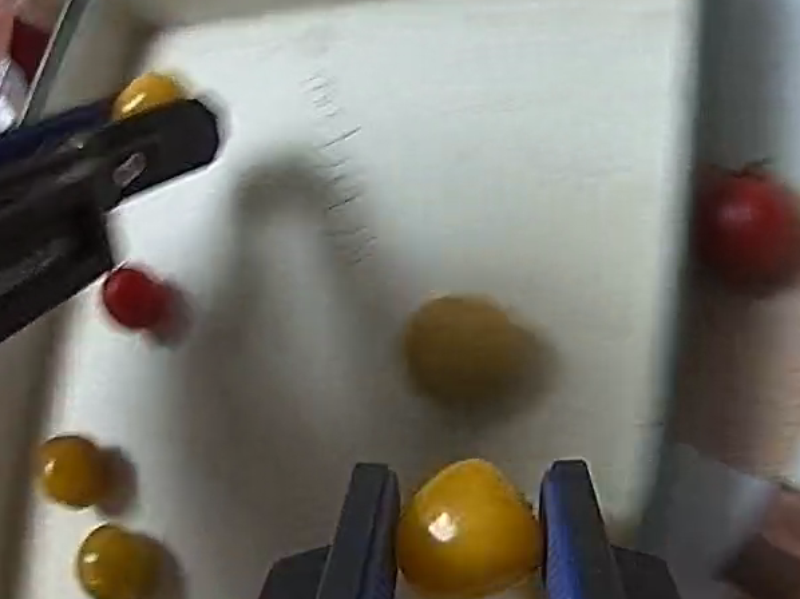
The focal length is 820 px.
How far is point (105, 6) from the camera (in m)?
0.260
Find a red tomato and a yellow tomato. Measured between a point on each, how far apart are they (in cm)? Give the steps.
Red tomato: pixel (748, 230), depth ≈ 16.3 cm
Yellow tomato: pixel (466, 538), depth ≈ 11.1 cm
Offset in the image plane ≈ 7.5 cm
Depth offset = 16.3 − 11.1 = 5.2 cm
Straight-line distance = √(offset in the image plane² + depth offset²) = √(7.5² + 5.2²) = 9.1 cm
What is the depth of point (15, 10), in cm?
48.0
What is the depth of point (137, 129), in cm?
17.4
